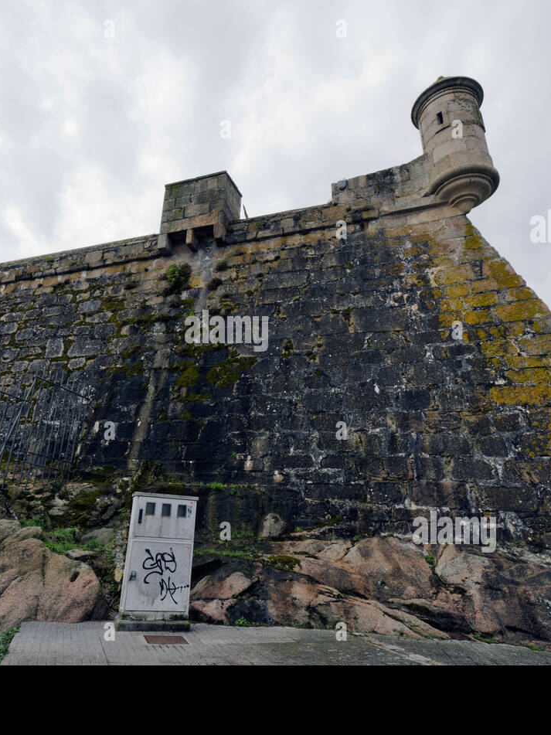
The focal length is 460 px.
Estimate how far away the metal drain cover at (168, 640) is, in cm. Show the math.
Opposite edges: (144, 639), (186, 639)
True span ≈ 33.7 cm
Span in the image = 186 - 144 = 42 px
Depth = focal length · true span / span in the image = 460 · 33.7 / 42 = 369.1 cm
